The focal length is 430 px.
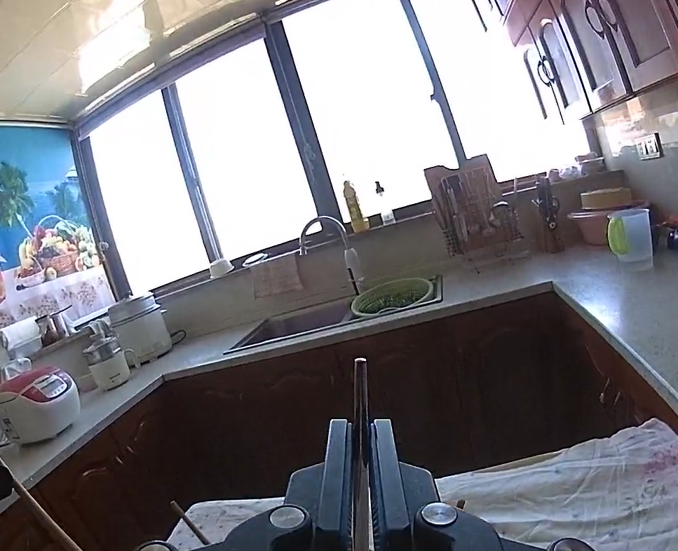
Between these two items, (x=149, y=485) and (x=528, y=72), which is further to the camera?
(x=528, y=72)

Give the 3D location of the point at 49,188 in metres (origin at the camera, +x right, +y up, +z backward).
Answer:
(-1.580, 0.514, -1.951)

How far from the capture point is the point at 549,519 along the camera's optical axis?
39.3 cm

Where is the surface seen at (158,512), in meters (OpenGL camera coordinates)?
(-0.649, -0.812, -1.258)

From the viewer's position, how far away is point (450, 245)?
1.568 m

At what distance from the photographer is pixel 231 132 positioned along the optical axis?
6.872ft

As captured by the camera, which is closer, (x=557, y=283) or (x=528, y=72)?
(x=557, y=283)

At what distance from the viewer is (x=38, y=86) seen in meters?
1.651

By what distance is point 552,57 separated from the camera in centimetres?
124.0

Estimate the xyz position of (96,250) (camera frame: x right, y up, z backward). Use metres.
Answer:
(-1.408, 0.175, -2.233)

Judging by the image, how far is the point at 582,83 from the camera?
1.057 metres

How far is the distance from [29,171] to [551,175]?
2.520 metres

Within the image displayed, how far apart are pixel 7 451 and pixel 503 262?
1.968 meters

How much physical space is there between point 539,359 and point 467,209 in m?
0.603

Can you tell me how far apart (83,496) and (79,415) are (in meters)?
0.361

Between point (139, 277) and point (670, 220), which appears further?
point (139, 277)

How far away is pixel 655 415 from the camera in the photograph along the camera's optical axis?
538 millimetres

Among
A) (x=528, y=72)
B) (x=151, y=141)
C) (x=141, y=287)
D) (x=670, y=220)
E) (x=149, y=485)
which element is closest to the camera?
(x=670, y=220)

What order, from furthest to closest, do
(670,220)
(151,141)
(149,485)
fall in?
(151,141)
(149,485)
(670,220)

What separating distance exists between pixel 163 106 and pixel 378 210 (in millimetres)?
1342

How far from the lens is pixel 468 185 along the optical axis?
1.525 m

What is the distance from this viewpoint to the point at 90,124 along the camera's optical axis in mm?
2189

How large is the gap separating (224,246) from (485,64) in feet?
5.186
